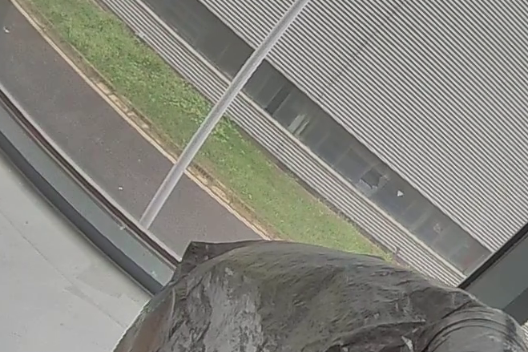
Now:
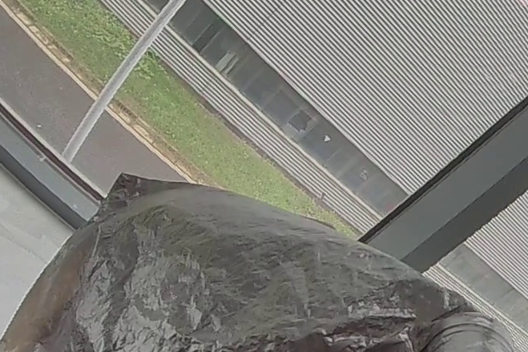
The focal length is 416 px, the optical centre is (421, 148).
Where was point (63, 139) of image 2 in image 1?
[142, 204]
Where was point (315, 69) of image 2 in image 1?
[385, 127]
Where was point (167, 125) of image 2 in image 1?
[242, 187]
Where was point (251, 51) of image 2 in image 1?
[322, 112]
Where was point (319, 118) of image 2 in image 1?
[391, 174]
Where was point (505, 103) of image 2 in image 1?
out of view
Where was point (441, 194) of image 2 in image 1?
[519, 245]
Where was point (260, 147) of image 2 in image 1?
[334, 206]
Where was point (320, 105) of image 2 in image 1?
[392, 162]
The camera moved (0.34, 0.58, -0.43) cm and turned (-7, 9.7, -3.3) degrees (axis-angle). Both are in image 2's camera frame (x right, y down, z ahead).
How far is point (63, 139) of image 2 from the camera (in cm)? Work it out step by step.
Match in image 1: (142, 204)
Lens distortion: too large to triangulate
Depth by eye ≈ 77.5 cm
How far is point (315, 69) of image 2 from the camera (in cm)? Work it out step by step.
Match in image 1: (385, 127)
Lens distortion: small
Without the rotation = (385, 127) rotated by (7, -9.7, 3.3) degrees = (314, 70)
Parallax in x = 314 − 315 = -1 px, too small to triangulate
Depth by eye ≈ 79.5 cm
